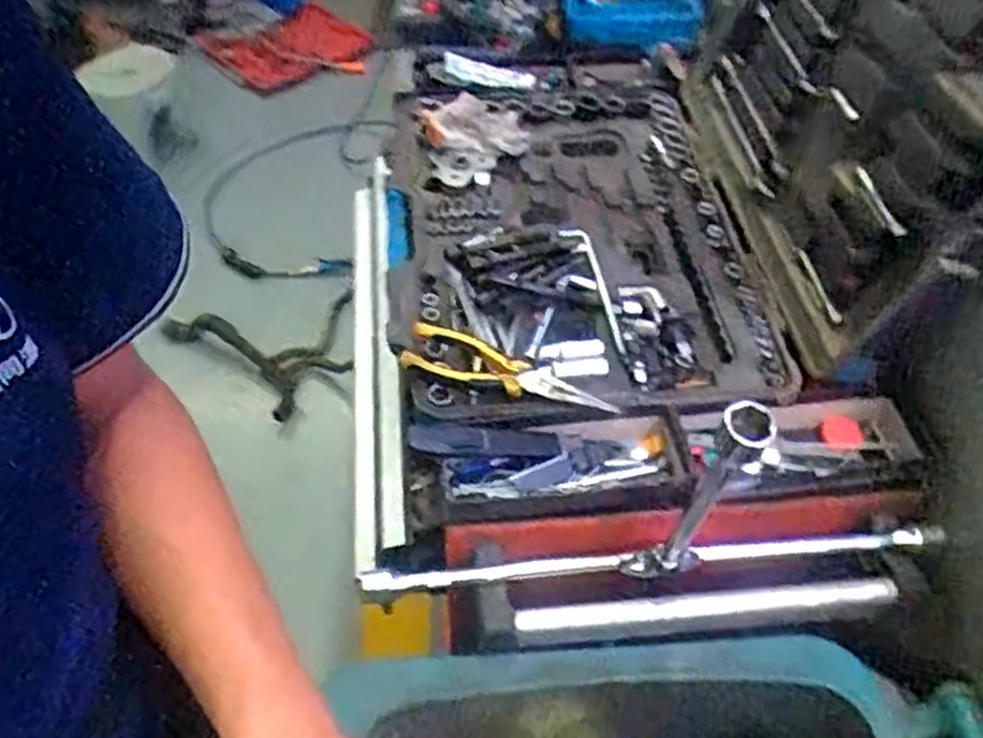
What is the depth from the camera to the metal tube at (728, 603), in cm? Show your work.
Edges: (514, 622), (897, 588)
Actual size across the line of sight ≈ 31.8 cm
Apparent size = √((897 - 514)² + (622 - 588)²) = 385 px
Focal length ≈ 800 px
Depth = focal length · actual size / apparent size = 800 · 31.8 / 385 = 66.1 cm
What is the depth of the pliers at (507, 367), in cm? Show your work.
Edges: (399, 353), (620, 410)
Actual size across the line of sight ≈ 20.2 cm
Apparent size = √((620 - 399)² + (410 - 353)²) = 228 px
Depth = focal length · actual size / apparent size = 800 · 20.2 / 228 = 70.9 cm
